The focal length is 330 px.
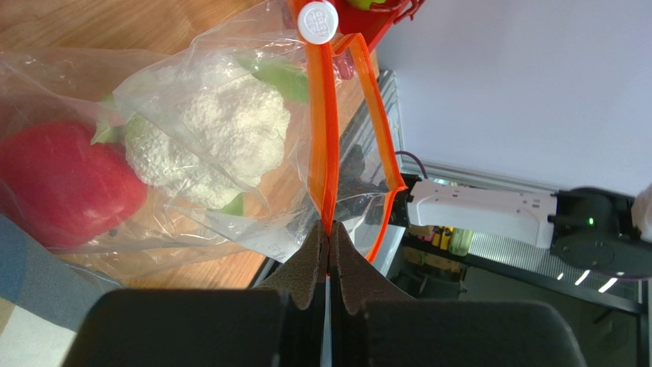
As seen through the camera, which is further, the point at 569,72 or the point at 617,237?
the point at 569,72

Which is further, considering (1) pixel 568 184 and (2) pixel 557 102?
(1) pixel 568 184

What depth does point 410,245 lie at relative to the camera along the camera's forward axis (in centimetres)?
432.8

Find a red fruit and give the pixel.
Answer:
(61, 183)

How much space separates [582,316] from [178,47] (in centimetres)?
483.4

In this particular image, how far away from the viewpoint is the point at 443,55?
653 millimetres

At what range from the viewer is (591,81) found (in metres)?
0.575

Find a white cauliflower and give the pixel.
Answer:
(207, 130)

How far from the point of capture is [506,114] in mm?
697

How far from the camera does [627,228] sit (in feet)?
1.244

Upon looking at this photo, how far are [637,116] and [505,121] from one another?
213 millimetres

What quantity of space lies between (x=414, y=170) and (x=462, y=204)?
0.456 metres

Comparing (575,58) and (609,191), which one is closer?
(609,191)

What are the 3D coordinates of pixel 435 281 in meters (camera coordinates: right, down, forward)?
(1.155, 1.041, 3.639)

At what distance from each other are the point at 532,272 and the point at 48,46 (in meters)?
4.532

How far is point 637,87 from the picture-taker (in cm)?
55.3

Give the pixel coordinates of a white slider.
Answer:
(319,21)

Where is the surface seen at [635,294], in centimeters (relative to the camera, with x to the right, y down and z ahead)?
(322.5, 113.8, 346.5)

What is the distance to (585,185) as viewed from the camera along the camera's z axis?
758mm

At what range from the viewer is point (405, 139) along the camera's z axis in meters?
0.888
